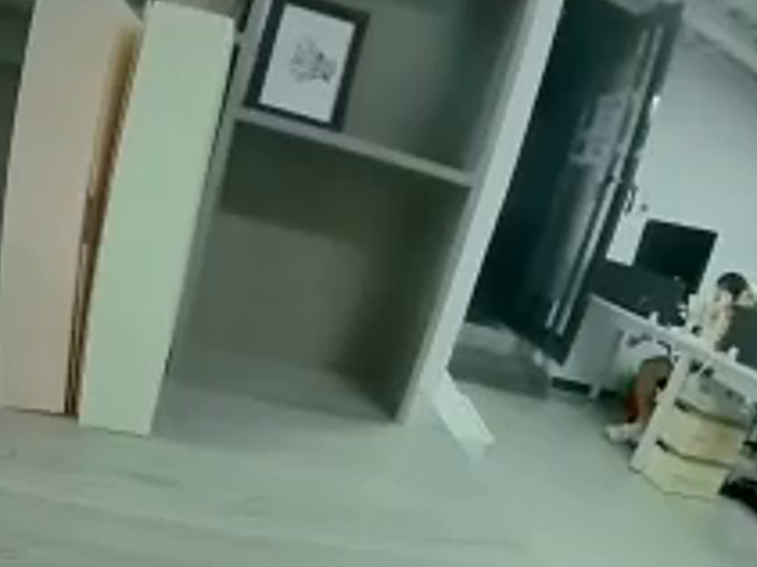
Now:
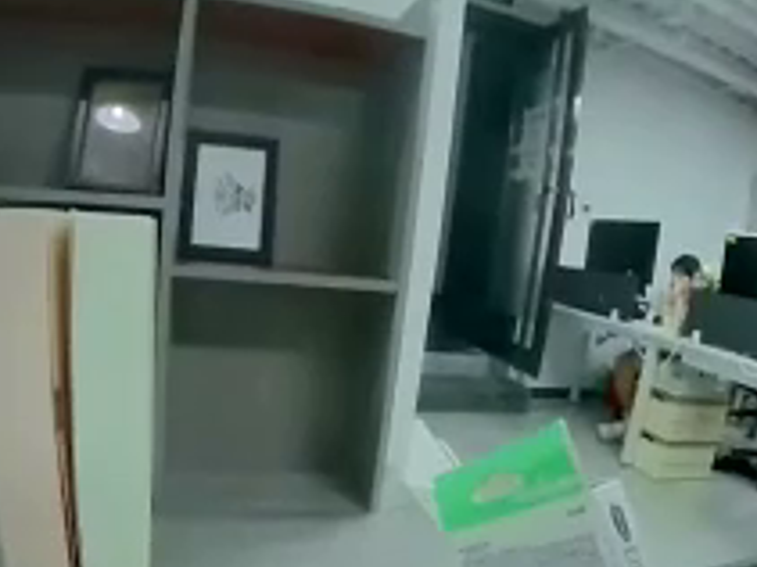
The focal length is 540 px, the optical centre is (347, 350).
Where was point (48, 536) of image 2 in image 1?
[48, 363]
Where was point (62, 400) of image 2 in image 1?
[95, 209]
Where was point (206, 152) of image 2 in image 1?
[291, 13]
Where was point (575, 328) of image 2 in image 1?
[610, 324]
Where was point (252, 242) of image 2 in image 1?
[324, 113]
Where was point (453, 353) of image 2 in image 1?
[481, 326]
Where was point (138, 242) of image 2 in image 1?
[212, 48]
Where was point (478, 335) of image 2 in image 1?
[510, 313]
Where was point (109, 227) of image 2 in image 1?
[185, 24]
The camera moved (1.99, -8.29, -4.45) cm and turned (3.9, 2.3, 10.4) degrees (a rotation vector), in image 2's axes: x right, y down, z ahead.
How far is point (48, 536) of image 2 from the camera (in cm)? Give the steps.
Same point in image 1: (48, 363)
Lens distortion: too large to triangulate
Depth by eye: about 42.4 cm
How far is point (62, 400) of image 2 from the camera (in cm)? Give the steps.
Same point in image 1: (95, 209)
Lens distortion: too large to triangulate
Depth by eye: about 40.8 cm
